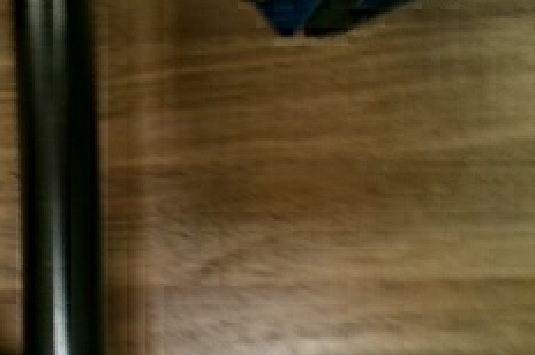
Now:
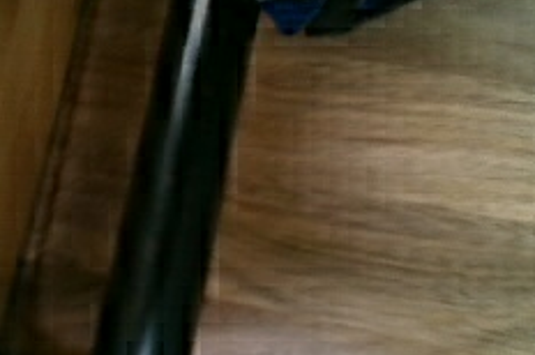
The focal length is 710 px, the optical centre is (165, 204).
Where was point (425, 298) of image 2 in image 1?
[154, 245]
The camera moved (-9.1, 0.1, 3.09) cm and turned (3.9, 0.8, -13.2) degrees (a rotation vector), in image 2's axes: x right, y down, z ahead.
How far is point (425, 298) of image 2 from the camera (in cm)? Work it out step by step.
Match in image 1: (154, 245)
Lens distortion: small
Corrected for the turn = (154, 245) rotated by (-3.9, -0.8, 13.2) degrees = (129, 289)
Shift in x = 129 - 425 = -296 px
Pixels from centre = 129 - 165 = -36 px
Depth = (focal length × move right - pixels from centre × move ahead) / shift = (710 × (-9.1) - (-36) × 3.09) / (-296) = (-6461 - (-111.24)) / (-296) = -6349.76 / (-296) = 21.5 cm
